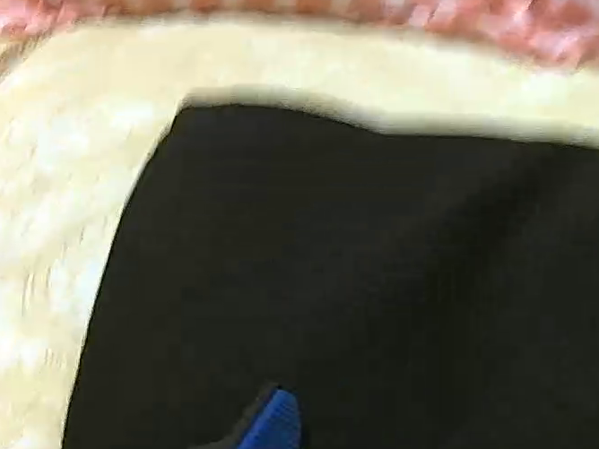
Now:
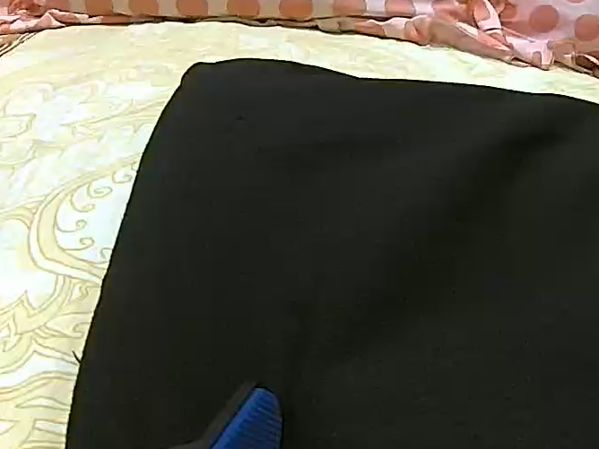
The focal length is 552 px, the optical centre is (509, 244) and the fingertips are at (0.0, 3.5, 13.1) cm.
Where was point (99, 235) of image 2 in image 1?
[88, 297]
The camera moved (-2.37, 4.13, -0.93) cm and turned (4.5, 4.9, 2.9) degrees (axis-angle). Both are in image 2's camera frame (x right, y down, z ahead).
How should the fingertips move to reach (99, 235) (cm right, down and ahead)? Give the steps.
Same point in image 1: (88, 297)
Lens distortion: too large to triangulate
Estimated depth ≈ 14.7 cm
Right of the camera ≈ -13.7 cm
Down from the camera ≈ -0.3 cm
From the fingertips = (right, down, depth) − fingertips = (-13.7, -0.3, 14.7) − (0.0, 3.5, 13.1) = (-13.7, -3.8, 1.6) cm
Would closing now pinch that exact spot? no
